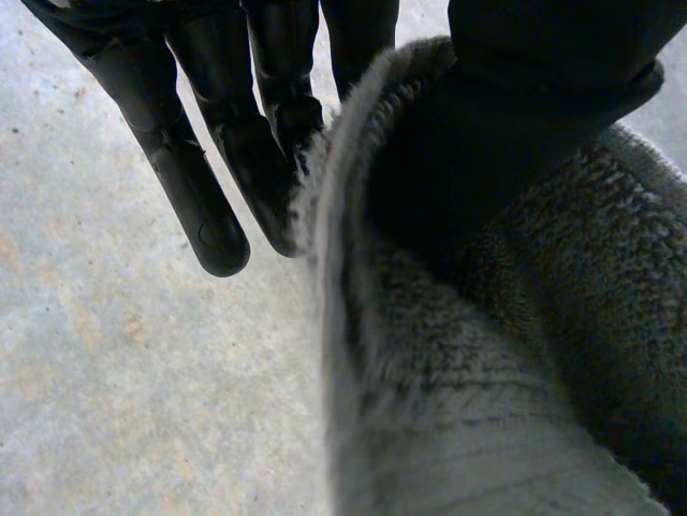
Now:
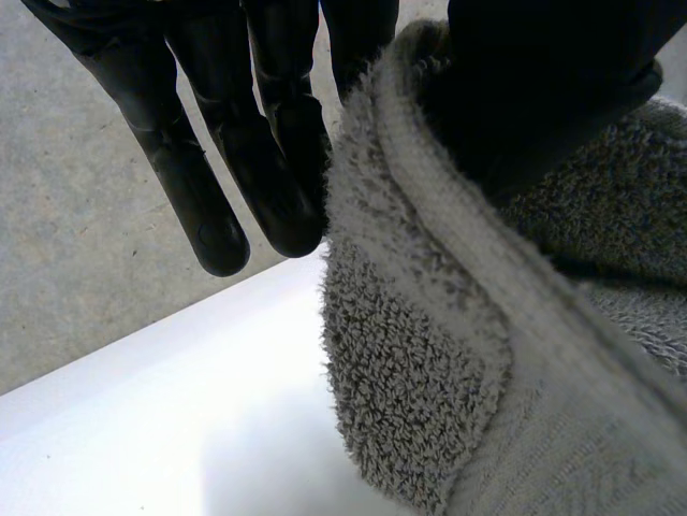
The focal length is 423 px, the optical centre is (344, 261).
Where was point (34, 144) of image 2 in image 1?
[177, 416]
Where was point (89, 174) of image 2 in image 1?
[218, 433]
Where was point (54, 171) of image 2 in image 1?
[191, 436]
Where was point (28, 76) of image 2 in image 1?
[174, 362]
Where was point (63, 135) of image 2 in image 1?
[198, 403]
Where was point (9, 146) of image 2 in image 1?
[158, 421]
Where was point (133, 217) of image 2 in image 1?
[254, 465]
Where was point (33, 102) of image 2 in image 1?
[177, 381]
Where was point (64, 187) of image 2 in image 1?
[199, 448]
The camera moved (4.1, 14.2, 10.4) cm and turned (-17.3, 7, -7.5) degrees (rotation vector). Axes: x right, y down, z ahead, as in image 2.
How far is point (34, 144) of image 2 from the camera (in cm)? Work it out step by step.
In image 1: (177, 416)
Lens distortion: small
With the camera's turn undone = (177, 416) rotated by (17.3, -7, 7.5) degrees = (114, 261)
Parallax in y = 261 − 144 = 117 px
Pixels from centre = 261 − 261 = 0 px
Depth = (focal length × move down − pixels from centre × move ahead) ÷ parallax = (423 × 14.2 − 0 × 10.4) ÷ 117 = (6006.6 − 0) ÷ 117 = 6006.6 ÷ 117 = 51.3 cm
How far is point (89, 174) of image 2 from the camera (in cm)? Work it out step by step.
In image 1: (218, 433)
Lens distortion: small
With the camera's turn undone = (218, 433) rotated by (17.3, -7, 7.5) degrees = (157, 281)
Parallax in y = 281 − 174 = 107 px
Pixels from centre = 281 − 261 = 20 px
Depth = (focal length × move down − pixels from centre × move ahead) ÷ parallax = (423 × 14.2 − 20 × 10.4) ÷ 107 = (6006.6 − 208) ÷ 107 = 5798.6 ÷ 107 = 54.2 cm
